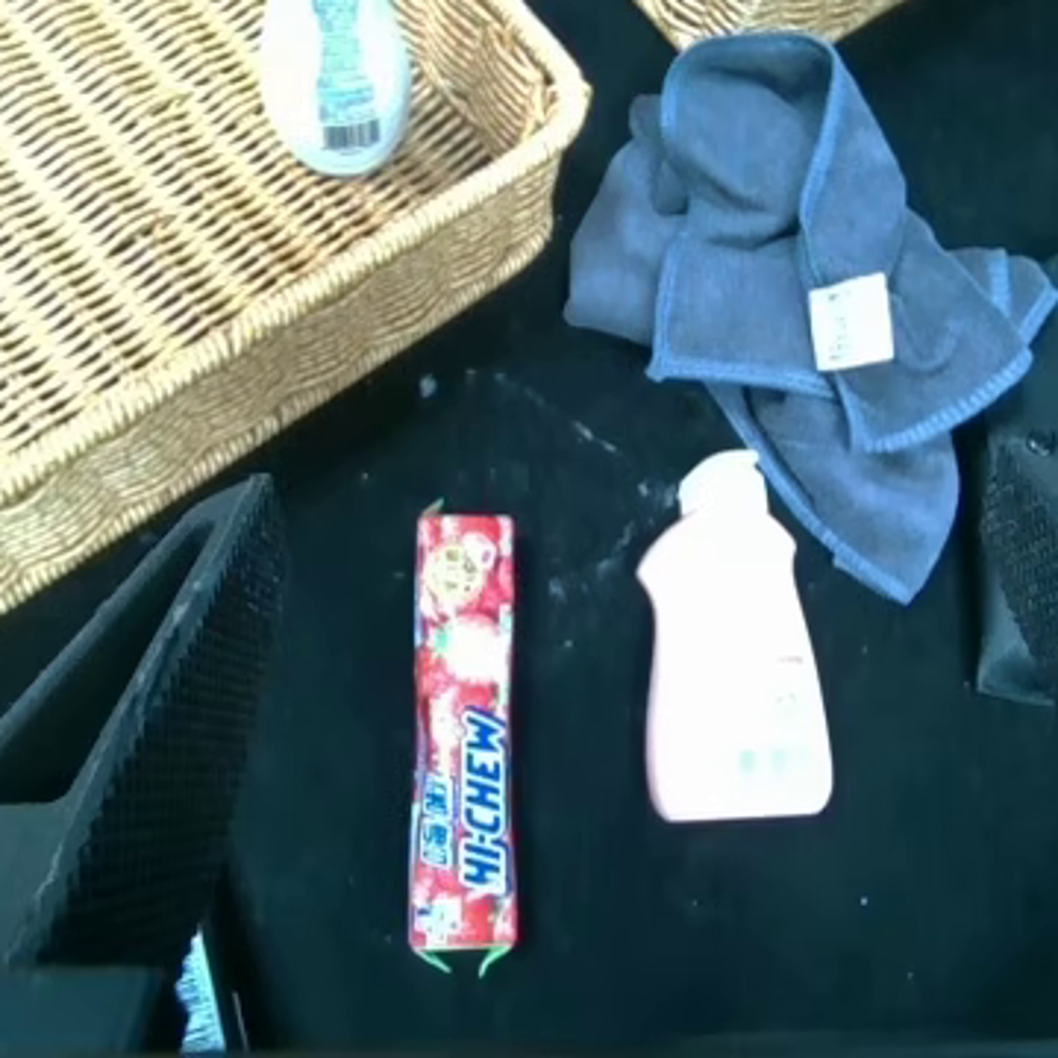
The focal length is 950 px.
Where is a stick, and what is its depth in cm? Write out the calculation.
Location: (465, 733)
Edges: (464, 515), (464, 950)
Span in the image = 950 - 515 = 435 px
Actual span ~ 12.5 cm
Distance from the camera = focal length * actual span / span in the image = 950 * 12.5 / 435 = 27.3 cm
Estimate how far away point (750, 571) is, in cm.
29.5
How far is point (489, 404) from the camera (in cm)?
32.9
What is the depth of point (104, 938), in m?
0.073
